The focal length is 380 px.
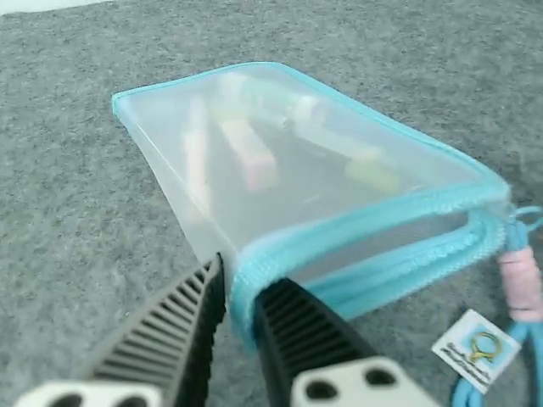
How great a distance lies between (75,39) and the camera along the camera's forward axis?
0.980 ft

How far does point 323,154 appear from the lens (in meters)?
0.220

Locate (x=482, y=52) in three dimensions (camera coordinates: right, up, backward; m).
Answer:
(0.146, 0.107, -0.266)

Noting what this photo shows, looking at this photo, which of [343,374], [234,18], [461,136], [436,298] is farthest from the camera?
[234,18]

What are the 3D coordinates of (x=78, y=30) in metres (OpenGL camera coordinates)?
(-0.153, 0.140, -0.304)

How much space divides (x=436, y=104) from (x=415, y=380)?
0.166 metres

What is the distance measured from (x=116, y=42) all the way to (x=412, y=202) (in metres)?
0.264

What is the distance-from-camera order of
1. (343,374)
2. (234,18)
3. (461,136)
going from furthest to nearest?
(234,18), (461,136), (343,374)

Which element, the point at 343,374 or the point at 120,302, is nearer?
the point at 343,374

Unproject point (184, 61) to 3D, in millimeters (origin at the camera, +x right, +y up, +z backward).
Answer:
(-64, 106, -282)

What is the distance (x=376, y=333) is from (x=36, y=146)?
231mm

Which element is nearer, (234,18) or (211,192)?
(211,192)

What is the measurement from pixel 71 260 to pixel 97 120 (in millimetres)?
99

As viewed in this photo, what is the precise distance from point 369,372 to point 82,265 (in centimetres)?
17.4

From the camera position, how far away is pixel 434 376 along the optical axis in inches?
6.75

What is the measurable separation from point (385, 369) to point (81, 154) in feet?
0.741

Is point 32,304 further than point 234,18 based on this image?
No

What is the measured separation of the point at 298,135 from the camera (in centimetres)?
23.0

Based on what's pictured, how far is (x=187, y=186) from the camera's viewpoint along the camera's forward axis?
7.88 inches

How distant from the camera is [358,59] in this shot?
271 mm

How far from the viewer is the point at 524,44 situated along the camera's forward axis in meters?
0.267

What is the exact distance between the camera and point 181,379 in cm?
7.8

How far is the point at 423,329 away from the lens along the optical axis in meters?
0.181
